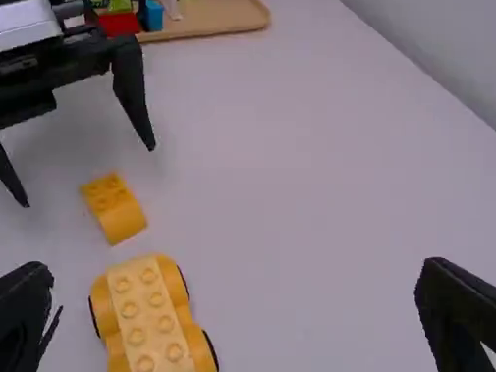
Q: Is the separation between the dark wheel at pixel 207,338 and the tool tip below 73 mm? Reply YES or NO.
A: NO
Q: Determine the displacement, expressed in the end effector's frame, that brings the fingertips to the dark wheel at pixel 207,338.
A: left 17 mm, then down 134 mm, then forward 85 mm
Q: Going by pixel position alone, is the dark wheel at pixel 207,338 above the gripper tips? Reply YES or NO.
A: NO
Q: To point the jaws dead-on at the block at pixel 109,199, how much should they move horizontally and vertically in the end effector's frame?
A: left 98 mm, then down 99 mm
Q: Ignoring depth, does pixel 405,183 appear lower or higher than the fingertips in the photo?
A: higher
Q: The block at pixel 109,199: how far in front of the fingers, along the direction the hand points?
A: roughly 178 mm
